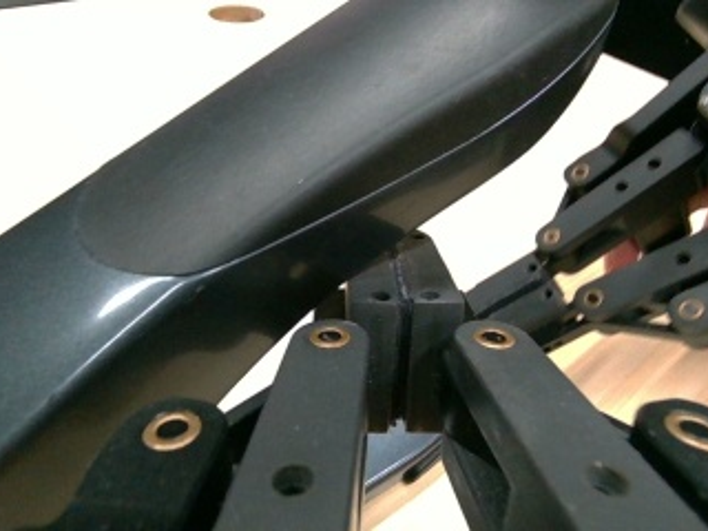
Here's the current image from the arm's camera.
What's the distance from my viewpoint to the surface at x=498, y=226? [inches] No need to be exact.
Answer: ~10 in
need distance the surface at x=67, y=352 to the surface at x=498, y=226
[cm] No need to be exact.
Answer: ~21 cm
